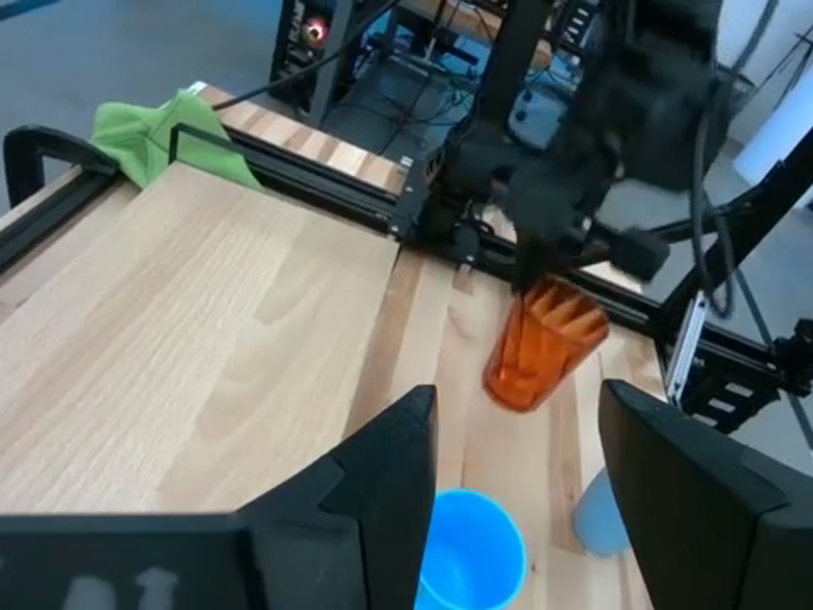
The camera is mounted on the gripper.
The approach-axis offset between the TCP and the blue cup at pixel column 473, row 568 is 23.9cm.
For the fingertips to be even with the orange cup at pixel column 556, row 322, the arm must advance 36.6cm.
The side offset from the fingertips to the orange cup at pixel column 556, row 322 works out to 7.0cm right.
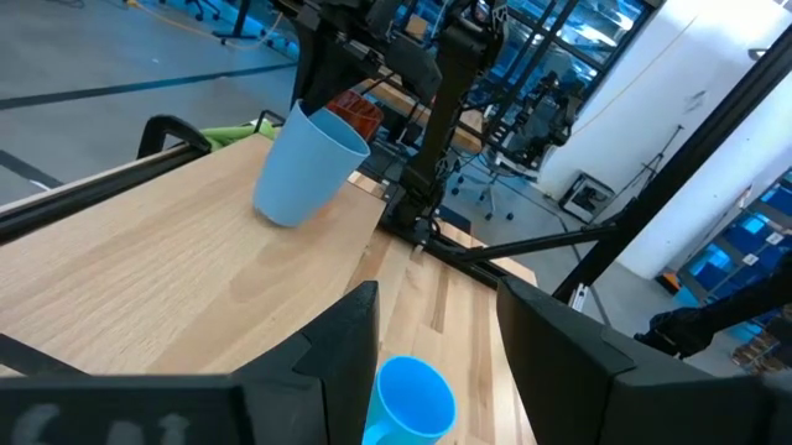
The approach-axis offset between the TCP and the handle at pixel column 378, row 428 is 17.3cm.
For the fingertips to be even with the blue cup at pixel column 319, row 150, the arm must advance 24.5cm.
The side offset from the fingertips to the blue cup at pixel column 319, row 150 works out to 7.9cm left.
